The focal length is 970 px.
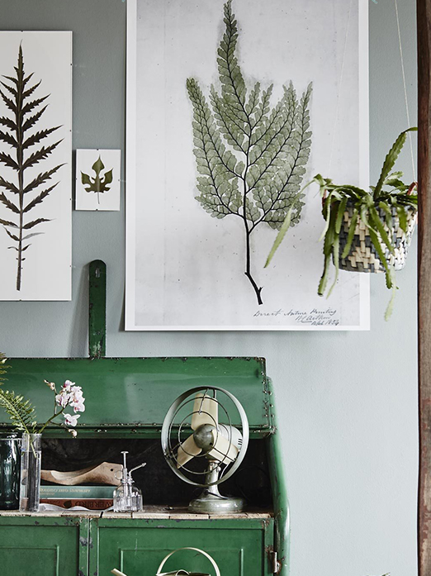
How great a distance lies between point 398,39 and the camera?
356 cm

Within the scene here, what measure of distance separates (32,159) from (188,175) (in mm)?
561

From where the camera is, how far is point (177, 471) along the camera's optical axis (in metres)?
3.07

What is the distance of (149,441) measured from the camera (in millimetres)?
3377

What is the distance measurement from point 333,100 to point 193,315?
921mm

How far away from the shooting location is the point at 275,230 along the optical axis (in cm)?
347

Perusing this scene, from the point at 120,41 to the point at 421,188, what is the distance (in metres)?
1.82

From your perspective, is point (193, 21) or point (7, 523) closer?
point (7, 523)

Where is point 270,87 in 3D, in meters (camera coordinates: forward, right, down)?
(3.51, 0.20, -0.72)

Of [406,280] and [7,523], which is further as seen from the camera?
[406,280]

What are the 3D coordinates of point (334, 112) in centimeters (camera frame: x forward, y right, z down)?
(351, 43, -63)

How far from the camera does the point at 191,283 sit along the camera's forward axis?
3450 mm

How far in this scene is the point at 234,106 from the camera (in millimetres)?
3502

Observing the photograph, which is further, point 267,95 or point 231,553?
point 267,95

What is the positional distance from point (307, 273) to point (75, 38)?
3.89ft

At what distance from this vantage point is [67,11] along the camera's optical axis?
3532mm

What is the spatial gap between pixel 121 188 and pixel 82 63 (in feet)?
1.56

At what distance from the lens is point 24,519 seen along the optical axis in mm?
2911

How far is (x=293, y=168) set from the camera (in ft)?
11.4

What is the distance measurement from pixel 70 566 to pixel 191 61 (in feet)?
5.90

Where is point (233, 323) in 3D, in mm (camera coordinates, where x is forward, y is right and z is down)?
(3431, 63, 127)
